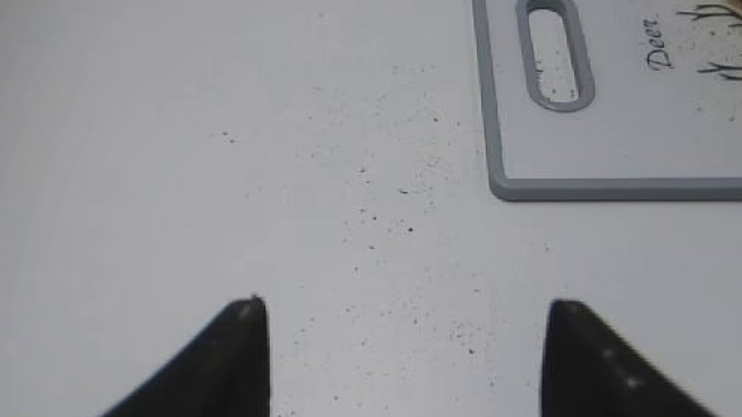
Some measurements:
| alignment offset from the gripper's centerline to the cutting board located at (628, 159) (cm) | 13 to the right, 7 down |
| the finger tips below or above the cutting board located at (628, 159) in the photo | below |
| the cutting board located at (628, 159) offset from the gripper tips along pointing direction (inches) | 11 |
